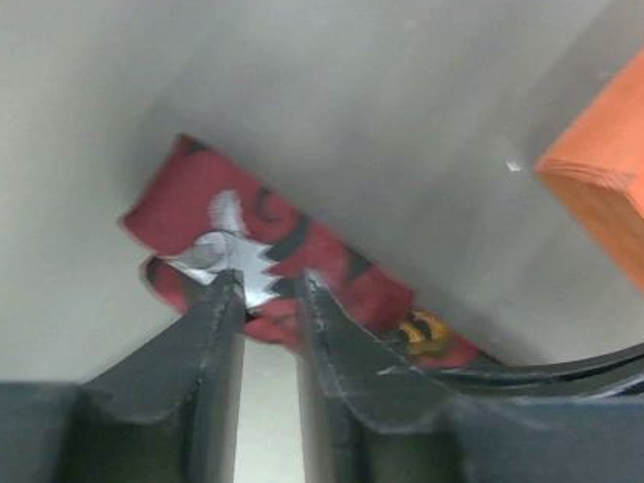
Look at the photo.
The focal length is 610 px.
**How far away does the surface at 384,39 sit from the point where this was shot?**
21.0 cm, roughly.

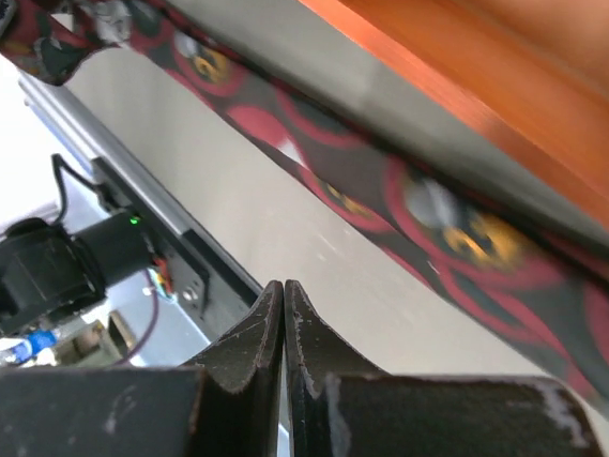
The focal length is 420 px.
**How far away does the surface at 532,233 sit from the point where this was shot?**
14.6 cm, roughly.

